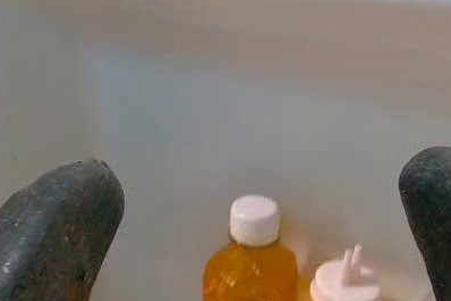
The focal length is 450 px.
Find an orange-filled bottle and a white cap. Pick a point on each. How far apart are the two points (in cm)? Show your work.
Orange-filled bottle: pixel (252, 276), depth ≈ 25.6 cm
White cap: pixel (345, 287), depth ≈ 23.8 cm
Offset in the image plane ≈ 4.8 cm
Depth offset = 25.6 - 23.8 = 1.8 cm
Distance = √(offset in the image plane² + depth offset²) = √(4.8² + 1.8²) = 5.1 cm
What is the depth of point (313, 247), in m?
0.253
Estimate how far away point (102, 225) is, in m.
0.089
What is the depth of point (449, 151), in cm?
9.0
